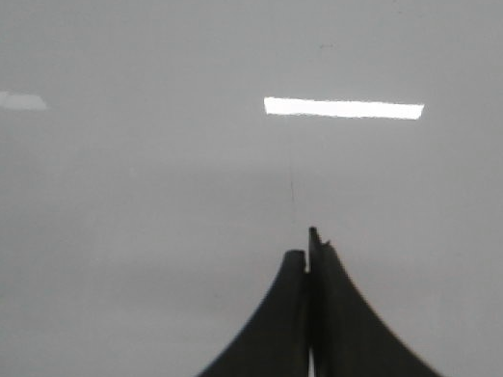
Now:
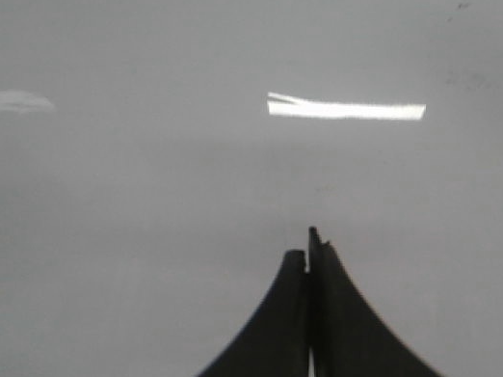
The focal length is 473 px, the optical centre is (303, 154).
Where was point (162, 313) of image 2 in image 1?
[138, 190]
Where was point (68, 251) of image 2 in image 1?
[28, 116]
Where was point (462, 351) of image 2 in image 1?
[491, 235]
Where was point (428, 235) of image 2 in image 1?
[451, 97]
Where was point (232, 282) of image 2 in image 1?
[221, 153]
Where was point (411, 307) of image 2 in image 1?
[432, 182]
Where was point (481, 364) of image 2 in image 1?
out of view
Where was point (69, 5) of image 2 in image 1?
out of view
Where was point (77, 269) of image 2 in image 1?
[38, 138]
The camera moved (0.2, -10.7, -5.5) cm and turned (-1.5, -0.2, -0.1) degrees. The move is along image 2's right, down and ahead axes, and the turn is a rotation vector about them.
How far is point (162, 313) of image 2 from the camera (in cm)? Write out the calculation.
Match in image 1: (138, 190)
Lens distortion: small
Without the rotation = (138, 190) rotated by (1.5, 0.2, 0.1) degrees = (140, 177)
Shift in y = 177 - 313 = -136 px
Pixels from centre = 177 - 154 = 23 px
Depth = (focal length · move down - pixels from centre · move ahead) / shift = (473 · (-10.7) - 23 · (-5.5)) / (-136) = (-5061.1 - (-126.5)) / (-136) = -4934.6 / (-136) = 36.3 cm
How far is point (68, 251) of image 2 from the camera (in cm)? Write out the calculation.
Match in image 1: (28, 116)
Lens distortion: small
Without the rotation = (28, 116) rotated by (1.5, 0.2, 0.1) degrees = (30, 103)
Shift in y = 103 - 251 = -148 px
Pixels from centre = 103 - 154 = -51 px
Depth = (focal length · move down - pixels from centre · move ahead) / shift = (473 · (-10.7) - (-51) · (-5.5)) / (-148) = (-5061.1 - 280.5) / (-148) = -5341.6 / (-148) = 36.1 cm
